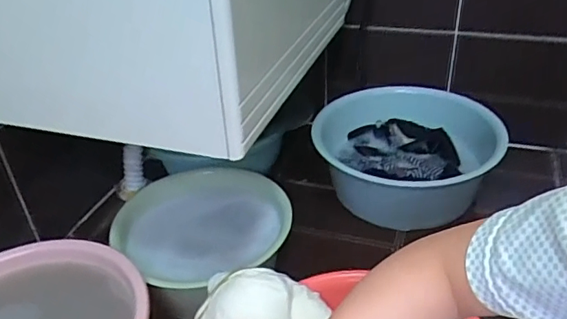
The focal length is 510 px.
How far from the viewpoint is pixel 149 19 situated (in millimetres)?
722

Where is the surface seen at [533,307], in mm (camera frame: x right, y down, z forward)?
(141, 83, 286)

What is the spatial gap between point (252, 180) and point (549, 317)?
2.432ft

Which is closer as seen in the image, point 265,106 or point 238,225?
point 265,106

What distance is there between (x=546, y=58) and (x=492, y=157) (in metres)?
0.31

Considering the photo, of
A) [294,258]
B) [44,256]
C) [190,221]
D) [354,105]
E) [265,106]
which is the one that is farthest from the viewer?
[354,105]

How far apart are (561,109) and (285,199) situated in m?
0.69

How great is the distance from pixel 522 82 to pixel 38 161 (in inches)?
41.07

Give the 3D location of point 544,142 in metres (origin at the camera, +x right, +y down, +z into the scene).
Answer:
(0.621, -0.040, 1.210)

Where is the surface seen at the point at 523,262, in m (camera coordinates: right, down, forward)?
(0.134, 0.058, 0.284)

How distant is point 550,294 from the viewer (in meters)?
0.27

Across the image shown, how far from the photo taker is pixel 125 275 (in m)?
0.80

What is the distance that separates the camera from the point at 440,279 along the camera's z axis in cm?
33.7

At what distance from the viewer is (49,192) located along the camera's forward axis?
1.06 meters

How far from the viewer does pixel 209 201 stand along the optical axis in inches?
37.70

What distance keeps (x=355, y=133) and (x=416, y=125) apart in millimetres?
146

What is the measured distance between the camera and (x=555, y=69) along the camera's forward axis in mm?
1109

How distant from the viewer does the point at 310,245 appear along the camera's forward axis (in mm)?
1018

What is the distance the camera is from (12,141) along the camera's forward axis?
3.216 ft

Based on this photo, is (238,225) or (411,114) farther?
(411,114)

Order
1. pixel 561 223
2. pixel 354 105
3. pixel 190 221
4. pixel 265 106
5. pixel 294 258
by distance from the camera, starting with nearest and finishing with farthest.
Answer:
1. pixel 561 223
2. pixel 265 106
3. pixel 190 221
4. pixel 294 258
5. pixel 354 105

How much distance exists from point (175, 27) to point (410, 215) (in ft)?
1.90

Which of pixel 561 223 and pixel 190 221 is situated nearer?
pixel 561 223
